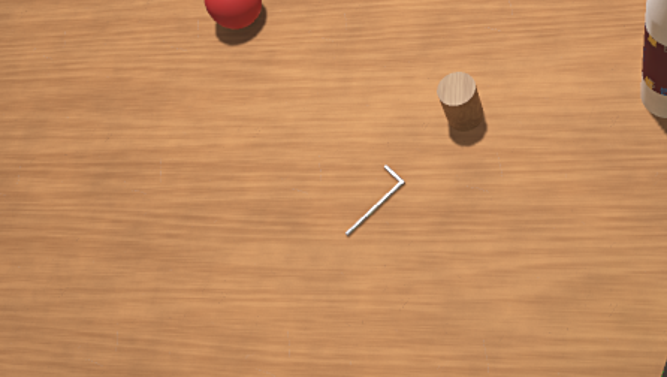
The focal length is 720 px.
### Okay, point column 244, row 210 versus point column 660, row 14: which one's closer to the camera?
Point column 244, row 210 and point column 660, row 14 differ in depth, and the closer of them is point column 660, row 14.

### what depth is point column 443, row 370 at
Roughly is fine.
In camera coordinates, point column 443, row 370 has a depth of 65 cm.

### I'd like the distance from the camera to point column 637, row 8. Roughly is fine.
Looking through the camera, point column 637, row 8 is about 75 cm away.

